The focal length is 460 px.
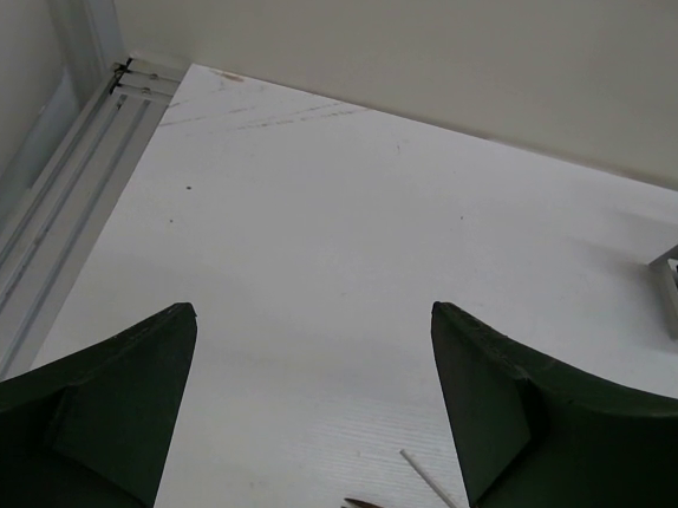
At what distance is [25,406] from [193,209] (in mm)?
438

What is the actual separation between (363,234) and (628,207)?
399mm

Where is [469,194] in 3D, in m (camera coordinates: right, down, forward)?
(0.165, -0.075, 0.590)

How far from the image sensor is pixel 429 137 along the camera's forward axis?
2.073ft

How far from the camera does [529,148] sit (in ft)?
2.182

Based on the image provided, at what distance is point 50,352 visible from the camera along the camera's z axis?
0.377 metres

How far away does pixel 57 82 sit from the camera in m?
0.617

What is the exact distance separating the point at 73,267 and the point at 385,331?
307 mm

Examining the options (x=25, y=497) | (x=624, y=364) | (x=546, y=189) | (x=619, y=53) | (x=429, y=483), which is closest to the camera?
(x=25, y=497)

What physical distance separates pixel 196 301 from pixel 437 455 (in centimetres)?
25.7

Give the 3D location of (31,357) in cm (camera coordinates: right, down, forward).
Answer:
(-26.3, 8.8, 38.3)

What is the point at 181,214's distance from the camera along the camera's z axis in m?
0.480

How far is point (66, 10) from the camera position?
597mm

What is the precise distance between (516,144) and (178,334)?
2.087ft

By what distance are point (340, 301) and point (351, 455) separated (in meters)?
0.145

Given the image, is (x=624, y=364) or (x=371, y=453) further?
(x=624, y=364)

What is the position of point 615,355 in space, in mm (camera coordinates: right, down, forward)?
(299, 109, 501)

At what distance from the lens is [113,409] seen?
92 mm

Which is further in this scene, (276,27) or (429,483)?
(276,27)

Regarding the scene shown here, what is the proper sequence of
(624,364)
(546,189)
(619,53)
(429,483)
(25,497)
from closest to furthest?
1. (25,497)
2. (429,483)
3. (624,364)
4. (619,53)
5. (546,189)

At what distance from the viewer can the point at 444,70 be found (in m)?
0.581

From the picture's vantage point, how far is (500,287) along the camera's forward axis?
51.8cm
